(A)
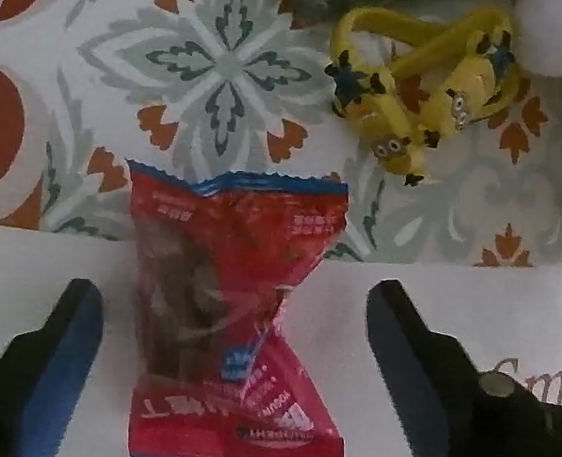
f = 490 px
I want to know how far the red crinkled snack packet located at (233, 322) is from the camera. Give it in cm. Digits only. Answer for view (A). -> 10.1
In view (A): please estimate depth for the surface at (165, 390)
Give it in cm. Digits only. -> 11.1
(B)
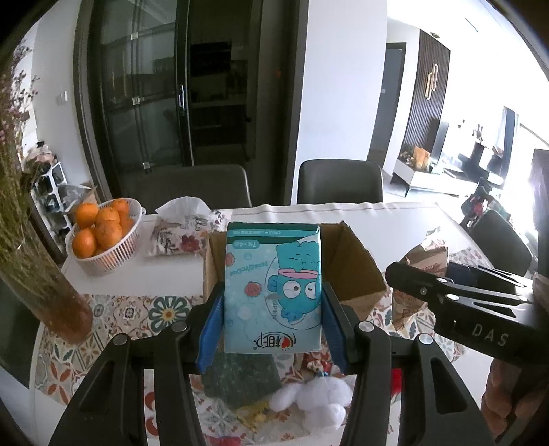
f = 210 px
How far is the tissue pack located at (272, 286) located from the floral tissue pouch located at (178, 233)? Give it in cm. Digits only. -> 40.3
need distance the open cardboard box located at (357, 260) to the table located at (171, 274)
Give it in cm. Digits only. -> 37.7
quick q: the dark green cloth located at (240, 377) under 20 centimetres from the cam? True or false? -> false
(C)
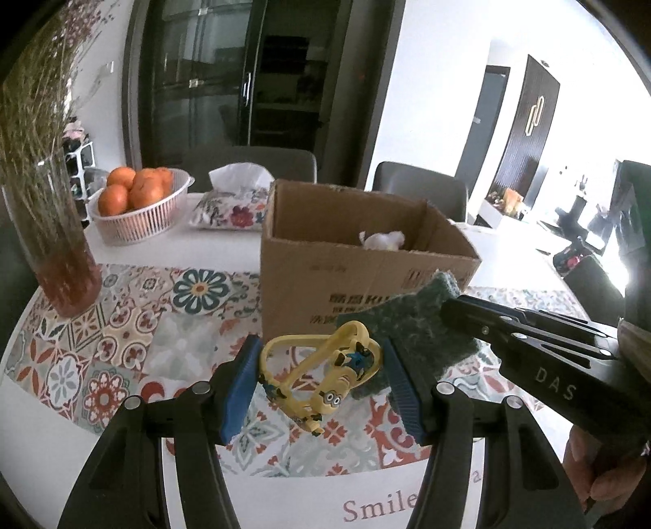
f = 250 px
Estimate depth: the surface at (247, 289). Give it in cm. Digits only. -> 35.9
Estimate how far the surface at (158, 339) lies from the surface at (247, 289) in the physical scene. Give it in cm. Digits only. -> 15.1
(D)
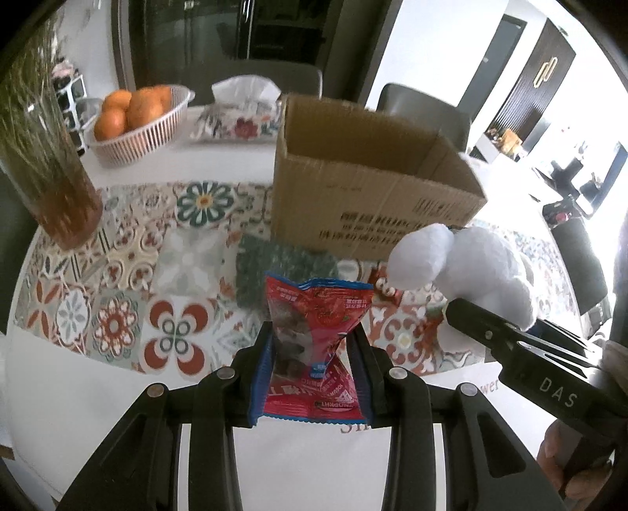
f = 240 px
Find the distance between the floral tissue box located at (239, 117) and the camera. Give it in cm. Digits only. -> 36.4
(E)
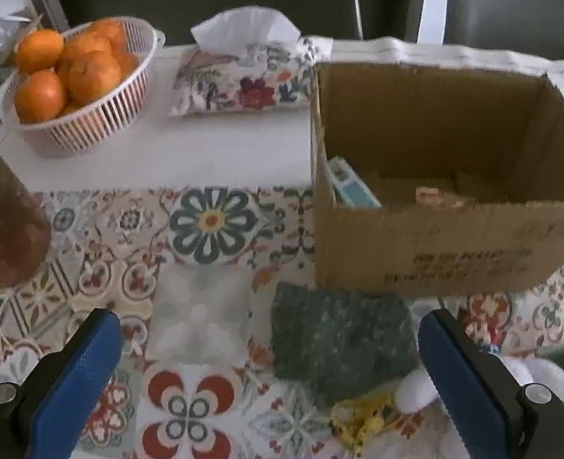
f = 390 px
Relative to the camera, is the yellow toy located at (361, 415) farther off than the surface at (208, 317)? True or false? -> false
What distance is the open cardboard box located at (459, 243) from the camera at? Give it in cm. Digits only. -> 25.1
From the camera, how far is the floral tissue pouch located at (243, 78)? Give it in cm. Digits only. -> 44.3
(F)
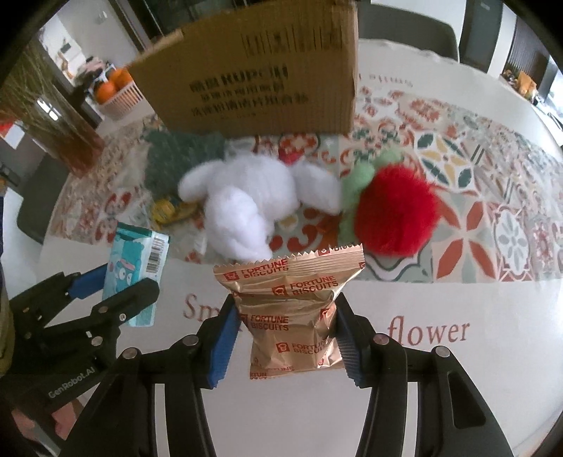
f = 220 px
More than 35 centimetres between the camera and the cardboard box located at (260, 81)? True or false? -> false
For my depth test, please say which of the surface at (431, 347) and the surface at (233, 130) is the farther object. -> surface at (233, 130)
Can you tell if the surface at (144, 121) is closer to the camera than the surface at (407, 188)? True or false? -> false
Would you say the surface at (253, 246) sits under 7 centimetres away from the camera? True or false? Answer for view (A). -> false
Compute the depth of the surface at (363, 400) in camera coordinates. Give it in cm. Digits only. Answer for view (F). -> 13.7
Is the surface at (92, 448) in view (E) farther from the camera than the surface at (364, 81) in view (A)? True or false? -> true
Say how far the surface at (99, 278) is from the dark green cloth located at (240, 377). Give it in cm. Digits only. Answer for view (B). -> 41.2
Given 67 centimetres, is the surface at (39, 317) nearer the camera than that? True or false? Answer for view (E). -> true
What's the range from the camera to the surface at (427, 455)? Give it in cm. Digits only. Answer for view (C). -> 20.9
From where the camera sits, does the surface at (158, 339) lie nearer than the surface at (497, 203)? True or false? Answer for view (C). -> true
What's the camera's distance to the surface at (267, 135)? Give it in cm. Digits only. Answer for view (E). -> 46.0
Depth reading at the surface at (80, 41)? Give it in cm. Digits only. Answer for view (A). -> 11.6
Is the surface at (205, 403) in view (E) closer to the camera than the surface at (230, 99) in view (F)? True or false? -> false
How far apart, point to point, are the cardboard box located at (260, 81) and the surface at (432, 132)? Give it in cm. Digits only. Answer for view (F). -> 22.2
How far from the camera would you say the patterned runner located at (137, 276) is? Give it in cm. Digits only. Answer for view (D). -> 25.5
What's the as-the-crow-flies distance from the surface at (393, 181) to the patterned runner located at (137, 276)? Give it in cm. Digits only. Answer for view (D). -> 31.7
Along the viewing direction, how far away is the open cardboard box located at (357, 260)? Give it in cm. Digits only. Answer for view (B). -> 31.9
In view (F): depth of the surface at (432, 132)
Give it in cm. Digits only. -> 20.8
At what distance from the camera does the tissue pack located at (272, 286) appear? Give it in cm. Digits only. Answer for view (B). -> 10.2
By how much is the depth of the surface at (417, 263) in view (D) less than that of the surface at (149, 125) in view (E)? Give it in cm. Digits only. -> 36.2
